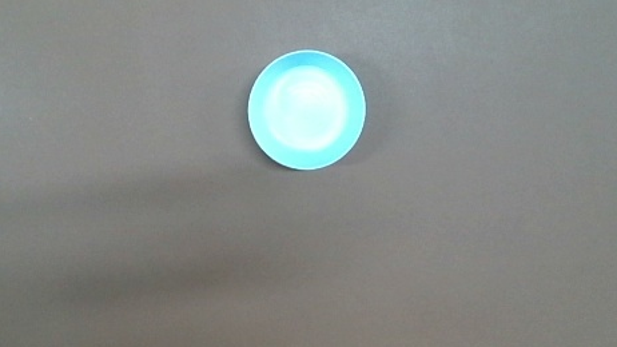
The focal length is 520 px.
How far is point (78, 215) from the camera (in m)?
0.607
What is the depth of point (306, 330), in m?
0.633
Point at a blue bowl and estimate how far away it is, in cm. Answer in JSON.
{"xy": [306, 110], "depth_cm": 56.4}
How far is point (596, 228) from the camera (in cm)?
58.9
